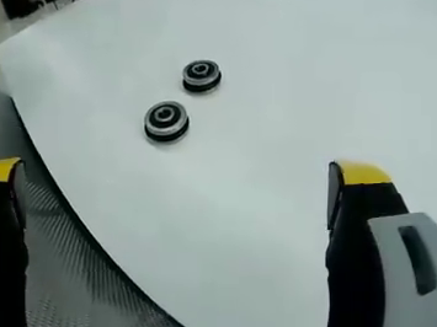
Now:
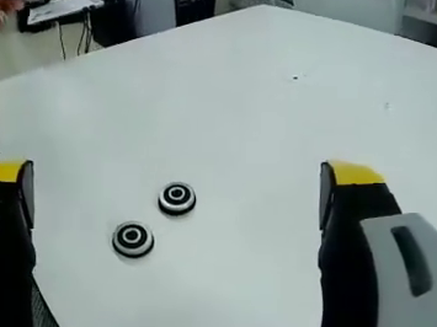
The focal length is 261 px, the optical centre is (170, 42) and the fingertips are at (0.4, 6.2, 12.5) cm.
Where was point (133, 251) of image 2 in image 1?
[168, 131]
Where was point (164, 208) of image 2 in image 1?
[189, 86]
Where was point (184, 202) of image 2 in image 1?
[209, 75]
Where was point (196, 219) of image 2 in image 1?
[223, 95]
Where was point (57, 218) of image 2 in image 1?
[80, 125]
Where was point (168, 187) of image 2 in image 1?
[190, 65]
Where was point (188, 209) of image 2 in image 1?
[215, 82]
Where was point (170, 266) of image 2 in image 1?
[205, 150]
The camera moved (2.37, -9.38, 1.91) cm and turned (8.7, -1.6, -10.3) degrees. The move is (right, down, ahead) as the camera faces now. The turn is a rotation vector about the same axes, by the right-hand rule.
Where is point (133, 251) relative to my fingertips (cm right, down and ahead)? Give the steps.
In image 1: (168, 131)
Lens distortion: too large to triangulate
Depth ≈ 19.5 cm
Right of the camera ≈ -3.6 cm
Down from the camera ≈ 20.8 cm
Offset = (right, down, depth) - fingertips = (-3.6, 20.8, 19.5) - (0.4, 6.2, 12.5) = (-4.0, 14.6, 7.0) cm
Between the fingers? no
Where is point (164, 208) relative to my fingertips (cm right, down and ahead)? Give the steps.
In image 1: (189, 86)
Lens distortion: too large to triangulate
Depth ≈ 25.3 cm
Right of the camera ≈ -0.7 cm
Down from the camera ≈ 18.8 cm
Offset = (right, down, depth) - fingertips = (-0.7, 18.8, 25.3) - (0.4, 6.2, 12.5) = (-1.1, 12.6, 12.8) cm
Between the fingers? no
